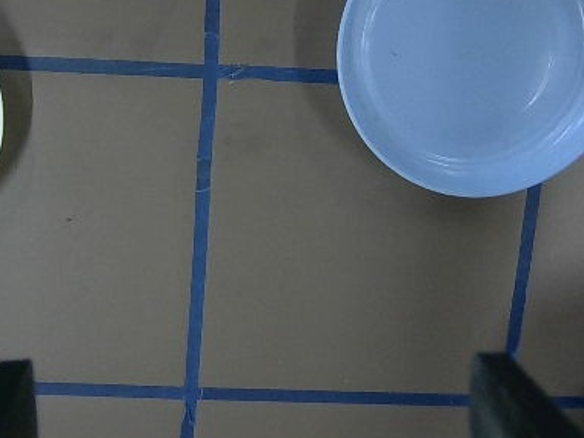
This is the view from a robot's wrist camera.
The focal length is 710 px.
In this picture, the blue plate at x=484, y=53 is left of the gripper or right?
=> Right.
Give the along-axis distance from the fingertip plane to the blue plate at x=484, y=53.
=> Around 34.4 cm.
